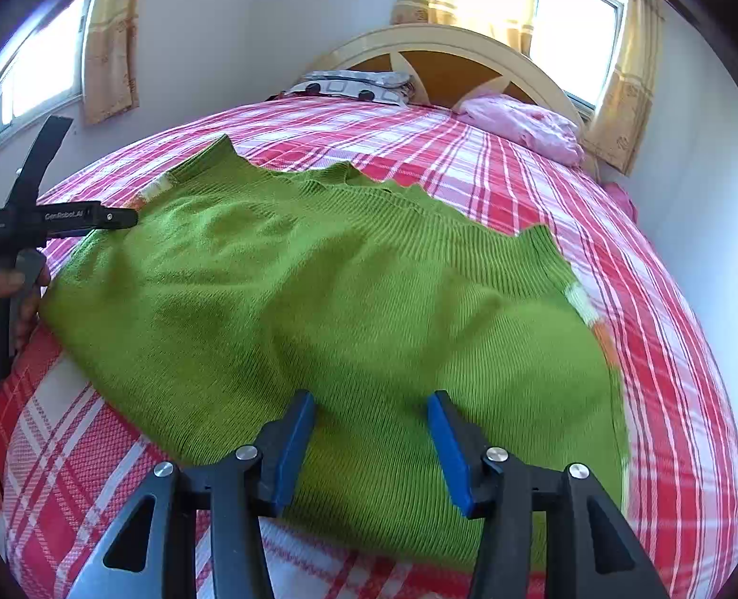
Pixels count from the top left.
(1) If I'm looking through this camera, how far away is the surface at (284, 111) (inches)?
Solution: 27.9 in.
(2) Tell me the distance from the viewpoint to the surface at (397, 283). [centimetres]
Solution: 16.9 cm.
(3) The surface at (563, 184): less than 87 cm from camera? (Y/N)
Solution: Y.
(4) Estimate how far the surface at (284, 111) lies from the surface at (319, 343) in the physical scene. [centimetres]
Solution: 85.1 cm.
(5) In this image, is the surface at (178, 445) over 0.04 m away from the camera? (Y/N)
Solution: Y.
